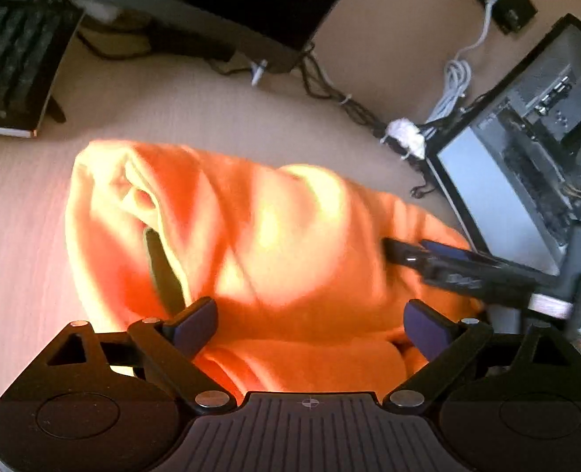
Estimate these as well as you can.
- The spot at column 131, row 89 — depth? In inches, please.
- The camera is 10.2 in from the spot at column 131, row 89.
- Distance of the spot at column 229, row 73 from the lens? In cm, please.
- 36.7 cm, roughly.
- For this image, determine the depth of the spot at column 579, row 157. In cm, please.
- Looks like 31.6 cm.
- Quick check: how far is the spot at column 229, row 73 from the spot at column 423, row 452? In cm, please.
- That's roughly 41.2 cm.
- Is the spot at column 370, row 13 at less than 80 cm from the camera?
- Yes
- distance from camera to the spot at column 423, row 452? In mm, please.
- It's 45 mm away.
